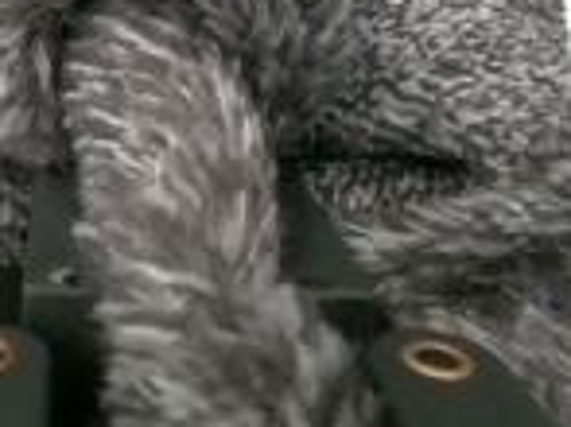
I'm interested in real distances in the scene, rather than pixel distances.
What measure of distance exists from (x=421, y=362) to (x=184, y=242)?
2.3 centimetres

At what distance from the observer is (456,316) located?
0.334 feet

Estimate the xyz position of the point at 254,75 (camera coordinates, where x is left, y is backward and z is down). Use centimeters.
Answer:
(0.4, -9.3, -1.5)

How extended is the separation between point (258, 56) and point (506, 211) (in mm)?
34

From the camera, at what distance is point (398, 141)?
112mm

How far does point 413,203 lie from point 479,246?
11 millimetres

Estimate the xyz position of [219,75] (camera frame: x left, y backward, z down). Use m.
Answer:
(0.007, -0.087, -0.014)

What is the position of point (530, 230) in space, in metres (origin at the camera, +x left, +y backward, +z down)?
(-0.026, -0.105, 0.002)

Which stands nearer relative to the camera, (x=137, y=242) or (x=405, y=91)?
(x=137, y=242)

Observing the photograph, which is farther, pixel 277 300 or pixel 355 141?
pixel 355 141

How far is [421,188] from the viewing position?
115mm

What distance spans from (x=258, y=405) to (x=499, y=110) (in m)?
0.058

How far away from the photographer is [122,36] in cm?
8.5

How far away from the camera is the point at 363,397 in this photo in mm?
74

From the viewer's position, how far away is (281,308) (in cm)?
7.6

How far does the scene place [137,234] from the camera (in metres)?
0.077

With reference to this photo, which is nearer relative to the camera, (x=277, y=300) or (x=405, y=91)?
(x=277, y=300)

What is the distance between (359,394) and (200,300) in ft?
0.049

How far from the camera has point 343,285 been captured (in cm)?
8.6

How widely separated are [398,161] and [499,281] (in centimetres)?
2.1

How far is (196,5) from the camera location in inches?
3.42
